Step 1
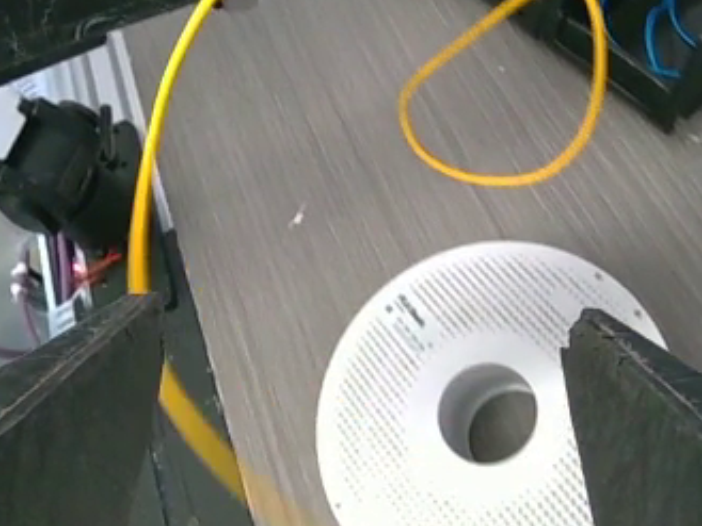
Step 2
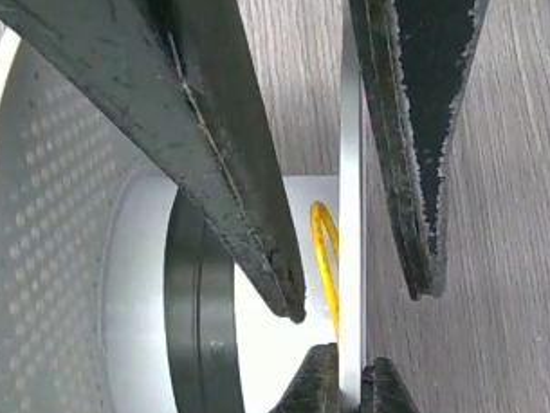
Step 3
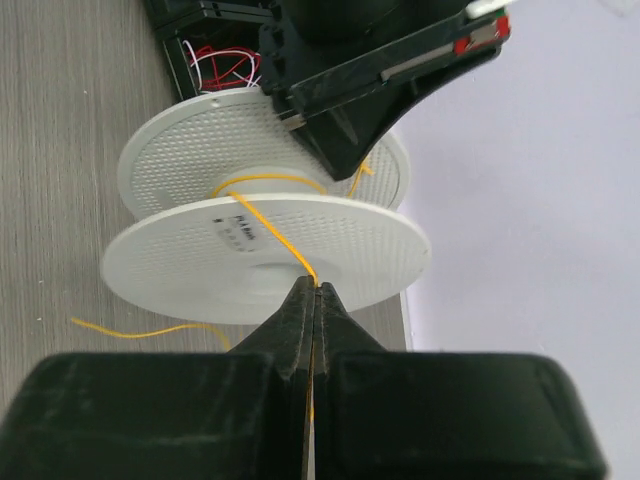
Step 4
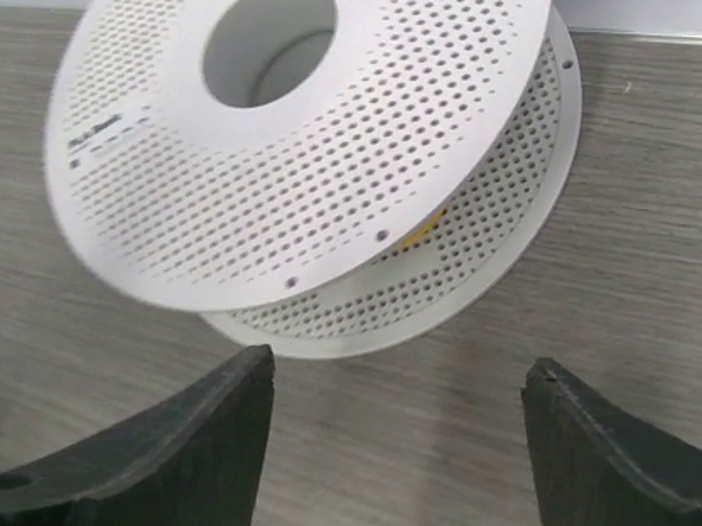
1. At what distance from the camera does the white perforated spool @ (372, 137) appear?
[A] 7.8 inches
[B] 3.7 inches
A
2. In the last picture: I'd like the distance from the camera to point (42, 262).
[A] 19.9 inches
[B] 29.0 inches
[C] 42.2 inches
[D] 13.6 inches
D
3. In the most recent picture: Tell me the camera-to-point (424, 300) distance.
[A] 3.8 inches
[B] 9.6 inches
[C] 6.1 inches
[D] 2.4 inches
B
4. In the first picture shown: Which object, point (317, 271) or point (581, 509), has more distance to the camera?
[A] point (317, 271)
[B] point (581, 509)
A
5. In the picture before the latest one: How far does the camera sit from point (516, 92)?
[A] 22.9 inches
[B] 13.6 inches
A
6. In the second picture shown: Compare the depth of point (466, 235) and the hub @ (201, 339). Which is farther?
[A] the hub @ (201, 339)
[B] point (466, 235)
B
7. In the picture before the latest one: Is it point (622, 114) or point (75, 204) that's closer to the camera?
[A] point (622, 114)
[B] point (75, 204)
B
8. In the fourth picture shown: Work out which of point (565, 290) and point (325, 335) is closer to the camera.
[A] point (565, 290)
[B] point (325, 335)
A
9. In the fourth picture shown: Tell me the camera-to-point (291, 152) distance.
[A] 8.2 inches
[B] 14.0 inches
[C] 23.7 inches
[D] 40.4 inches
A
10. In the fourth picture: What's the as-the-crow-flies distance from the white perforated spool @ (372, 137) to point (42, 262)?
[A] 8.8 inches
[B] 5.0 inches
A
